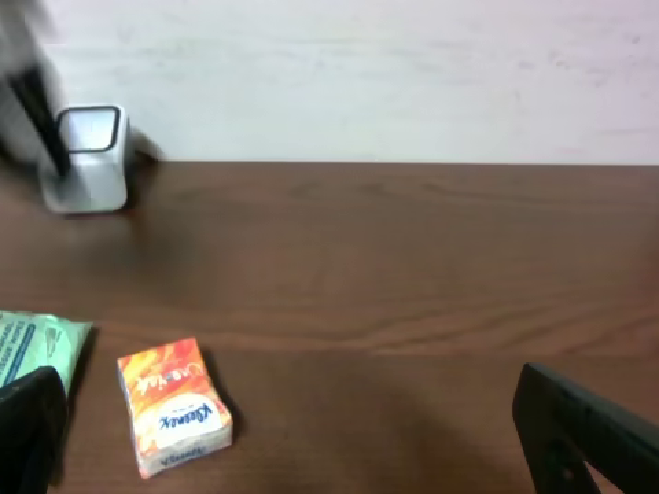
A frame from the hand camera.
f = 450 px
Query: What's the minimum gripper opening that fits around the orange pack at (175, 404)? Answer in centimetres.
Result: 4.9 centimetres
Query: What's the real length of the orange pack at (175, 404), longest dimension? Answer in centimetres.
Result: 7.0 centimetres
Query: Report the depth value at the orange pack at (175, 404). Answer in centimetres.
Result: 24.6 centimetres
